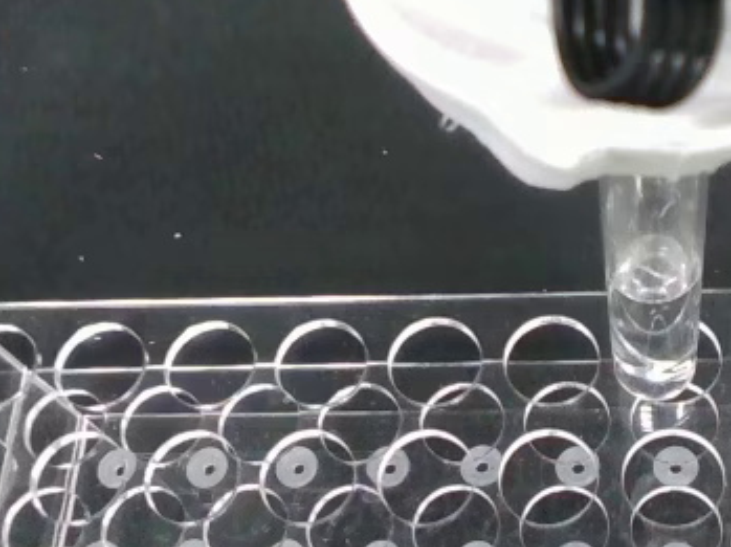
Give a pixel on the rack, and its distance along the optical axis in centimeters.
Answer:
(480, 520), 30.8 centimeters

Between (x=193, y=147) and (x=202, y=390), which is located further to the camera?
(x=193, y=147)

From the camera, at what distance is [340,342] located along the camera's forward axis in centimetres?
32.1

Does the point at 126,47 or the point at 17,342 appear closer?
the point at 17,342

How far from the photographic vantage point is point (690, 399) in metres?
0.307

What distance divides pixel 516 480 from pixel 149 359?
94 mm

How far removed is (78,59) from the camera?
0.408 meters

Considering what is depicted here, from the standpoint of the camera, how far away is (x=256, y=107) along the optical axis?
38.5 centimetres

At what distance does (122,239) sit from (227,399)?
73 mm

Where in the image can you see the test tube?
(646, 296)

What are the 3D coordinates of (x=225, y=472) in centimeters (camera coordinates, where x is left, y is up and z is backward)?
(3.5, -5.1, -32.7)

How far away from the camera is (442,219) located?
35.4 cm

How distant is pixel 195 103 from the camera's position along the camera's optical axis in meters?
0.391

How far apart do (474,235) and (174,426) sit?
0.309ft

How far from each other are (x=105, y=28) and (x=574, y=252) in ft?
0.552

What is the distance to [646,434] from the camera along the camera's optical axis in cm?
30.7

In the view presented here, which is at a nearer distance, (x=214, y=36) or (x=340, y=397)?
(x=340, y=397)

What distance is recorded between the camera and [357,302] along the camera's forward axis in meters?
0.269

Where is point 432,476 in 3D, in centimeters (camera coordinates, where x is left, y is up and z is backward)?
(-1.6, -5.1, -31.5)
